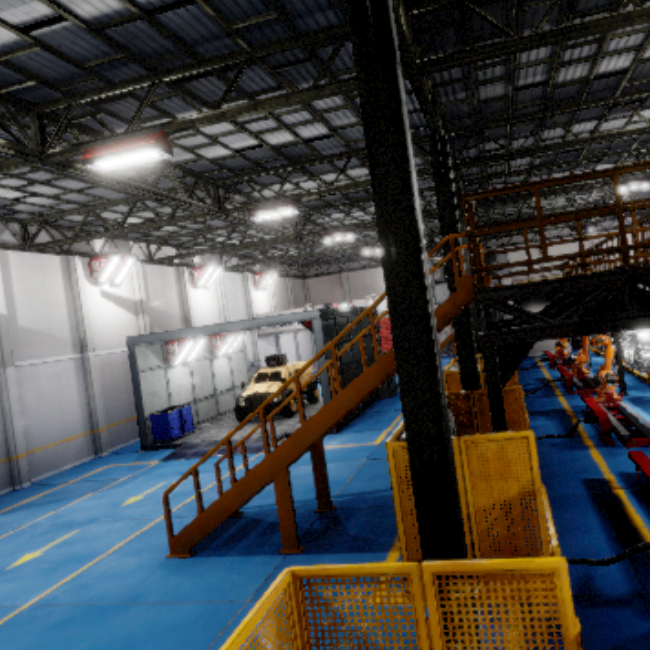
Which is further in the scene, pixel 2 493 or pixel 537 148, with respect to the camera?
pixel 2 493

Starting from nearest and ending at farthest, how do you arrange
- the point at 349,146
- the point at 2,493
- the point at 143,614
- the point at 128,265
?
the point at 143,614 < the point at 349,146 < the point at 2,493 < the point at 128,265

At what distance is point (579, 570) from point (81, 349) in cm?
2037

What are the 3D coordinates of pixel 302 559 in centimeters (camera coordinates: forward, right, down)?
(1024, -37, 408)

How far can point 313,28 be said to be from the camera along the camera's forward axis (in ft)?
33.7

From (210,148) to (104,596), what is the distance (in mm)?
11235

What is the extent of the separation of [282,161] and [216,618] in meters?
13.4

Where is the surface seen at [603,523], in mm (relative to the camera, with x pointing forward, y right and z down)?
(9715, 4758, 3371)

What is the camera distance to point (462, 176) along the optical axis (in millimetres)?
23435

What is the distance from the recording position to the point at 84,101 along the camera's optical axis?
1181 cm

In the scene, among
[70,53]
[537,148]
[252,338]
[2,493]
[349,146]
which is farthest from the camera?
[252,338]

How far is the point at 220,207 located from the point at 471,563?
16859 millimetres

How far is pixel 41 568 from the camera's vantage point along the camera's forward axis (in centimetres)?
1187

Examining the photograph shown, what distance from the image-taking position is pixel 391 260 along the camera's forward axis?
6.10 m

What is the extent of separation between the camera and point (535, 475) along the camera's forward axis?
7.55 m

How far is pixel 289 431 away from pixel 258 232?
12704 mm

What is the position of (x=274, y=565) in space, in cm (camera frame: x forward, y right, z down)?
(1019, -84, 414)

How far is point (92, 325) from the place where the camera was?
24.4 metres

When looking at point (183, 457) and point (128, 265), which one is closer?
point (183, 457)

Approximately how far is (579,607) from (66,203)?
18.8m

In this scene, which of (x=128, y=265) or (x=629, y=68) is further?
(x=128, y=265)

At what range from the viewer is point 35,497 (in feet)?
59.7

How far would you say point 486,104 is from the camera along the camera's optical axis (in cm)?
1530
